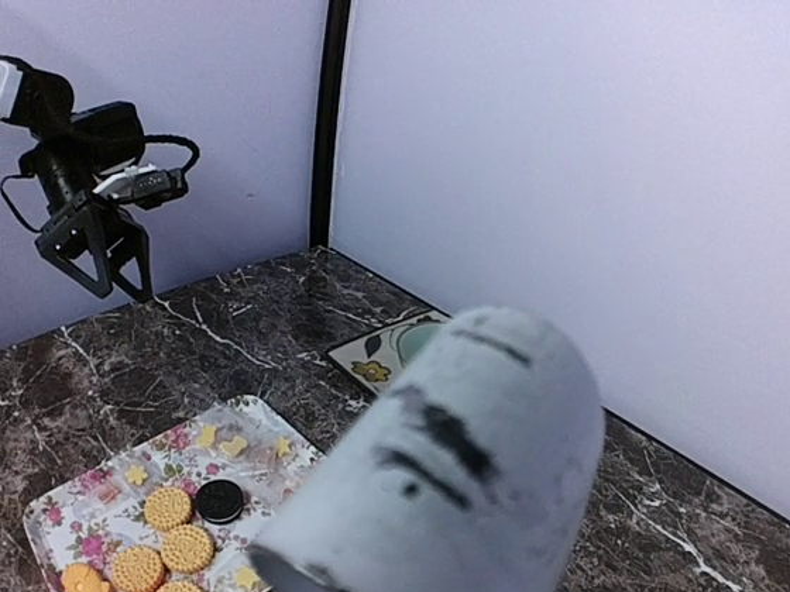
Query: When laying out callouts, which side of the round cookie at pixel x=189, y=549, right or left, is nearer the gripper?
Result: Right.
Query: To get the floral tray at pixel x=89, y=518 out of the picture by the shortest sideways route, do I slide it right or left?
Result: Left.
Query: Should a hand pushing the round cookie toward the gripper rest on its left side, camera's view?
Result: Yes.
Query: With pixel x increasing to the right, is the image centre's x minus the floral tray at pixel x=89, y=518's x-coordinate negative or positive?
Result: Positive.
